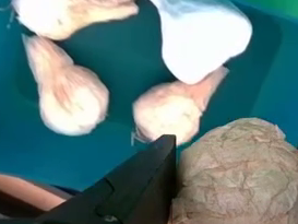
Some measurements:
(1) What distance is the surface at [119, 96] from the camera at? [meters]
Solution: ~0.263 meters
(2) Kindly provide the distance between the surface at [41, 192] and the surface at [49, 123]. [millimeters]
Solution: ~96 millimeters
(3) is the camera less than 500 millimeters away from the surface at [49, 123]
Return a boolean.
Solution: true
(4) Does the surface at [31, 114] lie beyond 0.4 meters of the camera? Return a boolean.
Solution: false
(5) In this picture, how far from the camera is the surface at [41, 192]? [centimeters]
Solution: ~30.3 centimeters
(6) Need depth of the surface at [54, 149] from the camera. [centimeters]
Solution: ~23.8 centimeters
